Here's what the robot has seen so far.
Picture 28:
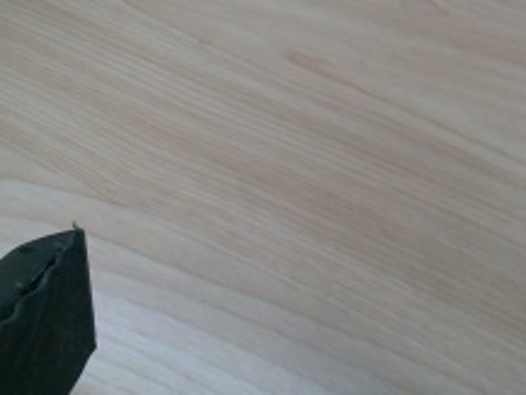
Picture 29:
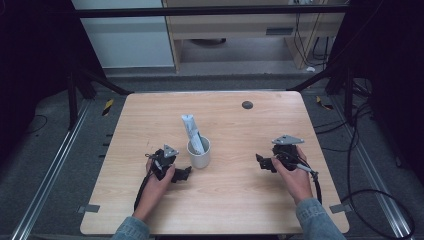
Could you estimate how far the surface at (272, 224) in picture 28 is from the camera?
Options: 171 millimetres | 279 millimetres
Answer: 171 millimetres
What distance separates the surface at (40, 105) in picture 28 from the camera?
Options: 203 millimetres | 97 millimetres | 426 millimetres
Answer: 203 millimetres
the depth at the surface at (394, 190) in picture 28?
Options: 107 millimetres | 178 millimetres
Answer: 178 millimetres
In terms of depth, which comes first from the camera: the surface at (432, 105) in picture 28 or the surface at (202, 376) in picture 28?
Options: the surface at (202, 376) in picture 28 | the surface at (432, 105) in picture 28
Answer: the surface at (202, 376) in picture 28
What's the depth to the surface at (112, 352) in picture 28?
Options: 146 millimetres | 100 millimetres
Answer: 146 millimetres
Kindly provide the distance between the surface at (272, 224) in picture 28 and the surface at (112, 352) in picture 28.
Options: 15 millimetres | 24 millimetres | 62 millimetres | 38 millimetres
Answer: 62 millimetres
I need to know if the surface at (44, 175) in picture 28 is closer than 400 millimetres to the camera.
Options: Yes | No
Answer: Yes
